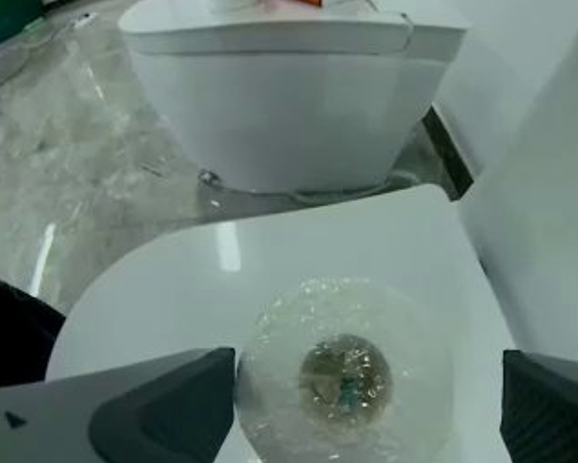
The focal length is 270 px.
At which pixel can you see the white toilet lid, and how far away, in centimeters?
(185, 283), 25.1 centimeters

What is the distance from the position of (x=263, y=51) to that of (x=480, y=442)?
22.74 inches

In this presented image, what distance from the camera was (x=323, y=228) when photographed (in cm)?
25.8

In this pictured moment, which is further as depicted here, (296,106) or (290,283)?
(296,106)

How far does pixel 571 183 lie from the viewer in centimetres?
13.1

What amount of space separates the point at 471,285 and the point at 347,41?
42.5cm

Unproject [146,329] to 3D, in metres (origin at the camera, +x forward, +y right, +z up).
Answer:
(0.236, -0.127, -0.085)

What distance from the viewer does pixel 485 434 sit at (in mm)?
153

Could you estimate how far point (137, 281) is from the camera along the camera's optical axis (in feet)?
0.847

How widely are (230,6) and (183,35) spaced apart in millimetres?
95

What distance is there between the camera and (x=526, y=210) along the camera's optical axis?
0.597ft

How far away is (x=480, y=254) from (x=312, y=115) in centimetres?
43.5

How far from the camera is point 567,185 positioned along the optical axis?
13.5cm

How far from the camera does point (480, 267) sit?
214mm

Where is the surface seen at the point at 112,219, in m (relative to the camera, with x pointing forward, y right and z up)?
(0.819, -0.546, 0.031)

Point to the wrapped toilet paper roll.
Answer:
(341, 385)

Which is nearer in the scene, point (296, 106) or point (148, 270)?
point (148, 270)

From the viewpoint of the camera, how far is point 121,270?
0.870 ft

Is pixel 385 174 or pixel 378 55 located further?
pixel 385 174
